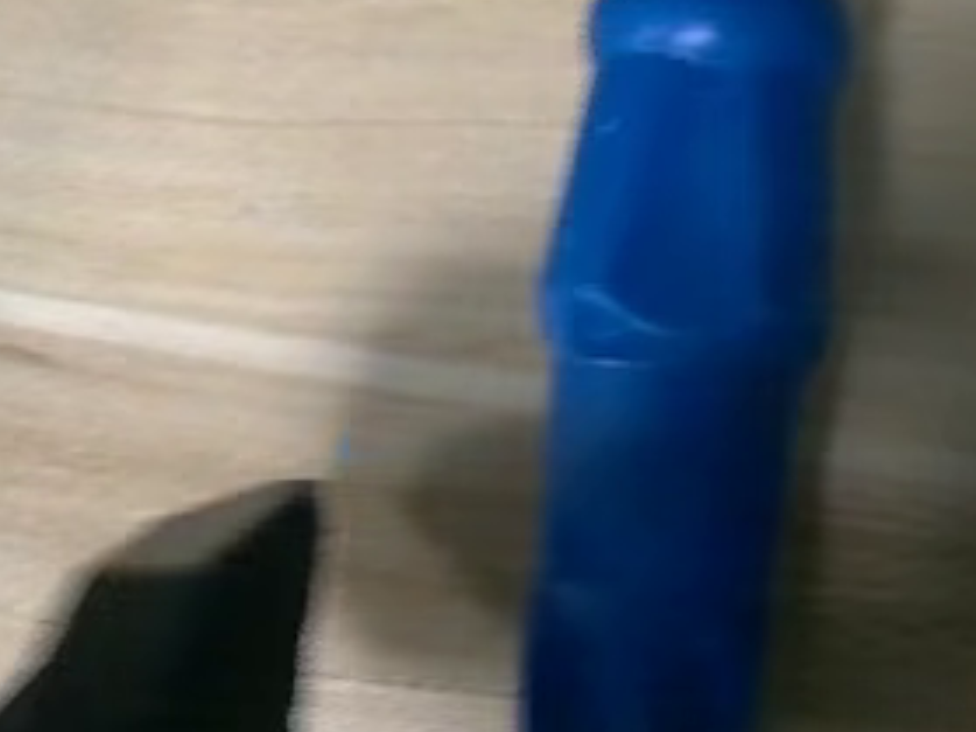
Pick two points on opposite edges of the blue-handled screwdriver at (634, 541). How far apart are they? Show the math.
True size ≈ 1.7 cm
Edge pixels: (543, 531), (783, 558)
Size in the image = √((783 − 543)² + (558 − 531)²) = 242 px
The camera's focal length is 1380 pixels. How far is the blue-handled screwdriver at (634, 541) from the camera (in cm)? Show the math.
Depth = focal length × true size ÷ size in the image = 1380 × 1.7 ÷ 242 = 9.7 cm
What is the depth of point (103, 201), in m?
0.118
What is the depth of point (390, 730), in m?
0.110
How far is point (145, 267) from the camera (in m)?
0.117
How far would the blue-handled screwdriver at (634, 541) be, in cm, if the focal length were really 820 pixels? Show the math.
Depth = focal length × true size ÷ size in the image = 820 × 1.7 ÷ 242 = 5.8 cm
